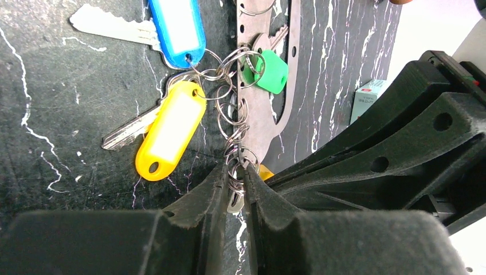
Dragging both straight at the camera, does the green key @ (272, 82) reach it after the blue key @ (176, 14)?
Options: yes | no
yes

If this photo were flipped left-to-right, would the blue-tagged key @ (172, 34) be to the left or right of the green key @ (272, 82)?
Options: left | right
right

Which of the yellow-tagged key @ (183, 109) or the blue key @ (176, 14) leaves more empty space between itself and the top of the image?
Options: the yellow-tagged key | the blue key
the yellow-tagged key

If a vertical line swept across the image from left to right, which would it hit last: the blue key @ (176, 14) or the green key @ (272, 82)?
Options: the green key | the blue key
the green key

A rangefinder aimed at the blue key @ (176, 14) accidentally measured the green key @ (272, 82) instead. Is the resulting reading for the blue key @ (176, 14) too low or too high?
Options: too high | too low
too high

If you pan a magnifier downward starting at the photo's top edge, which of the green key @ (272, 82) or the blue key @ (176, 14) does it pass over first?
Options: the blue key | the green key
the blue key

